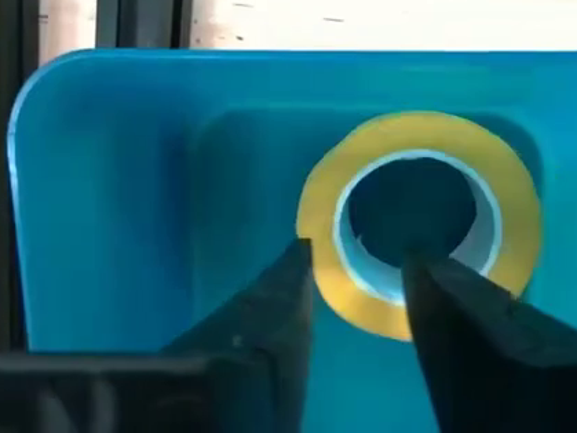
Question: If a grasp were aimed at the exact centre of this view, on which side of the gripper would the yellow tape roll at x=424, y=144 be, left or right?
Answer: right

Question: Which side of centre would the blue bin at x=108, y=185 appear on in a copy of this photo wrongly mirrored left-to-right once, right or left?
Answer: right

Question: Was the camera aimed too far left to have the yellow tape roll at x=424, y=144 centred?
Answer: yes

